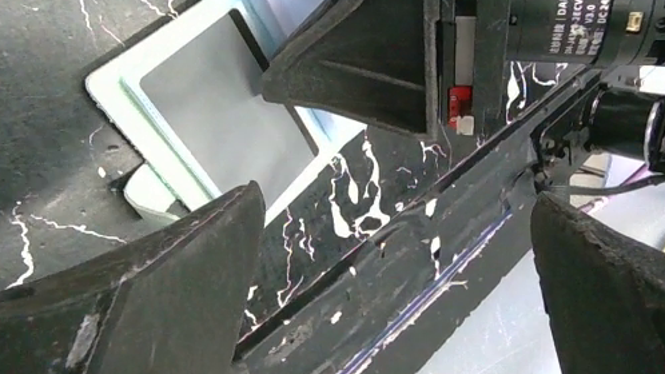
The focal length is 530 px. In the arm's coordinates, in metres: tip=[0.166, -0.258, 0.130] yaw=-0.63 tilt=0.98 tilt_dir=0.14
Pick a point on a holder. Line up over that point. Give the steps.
Holder: pixel (211, 95)
Going straight down, the gripper lands at: (210, 132)
Error right in the image ≈ 0.002 m
Error up in the image ≈ 0.015 m
Image right, in the arm's axes = (cos(yaw), sin(yaw)) = (cos(-0.63), sin(-0.63)) = (0.808, -0.589)
Image up, in the arm's axes = (-sin(yaw), cos(yaw)) = (0.589, 0.808)
Move = error right × image right + error up × image up = 0.002 × (0.808, -0.589) + 0.015 × (0.589, 0.808) = (0.010, 0.011) m
Target = tip + move = (0.166, -0.258) + (0.010, 0.011) = (0.176, -0.247) m
Length of the move = √(0.010² + 0.011²) = 0.015 m
Lined up to begin with (within 0.02 m)? 0.015 < 0.02, so yes
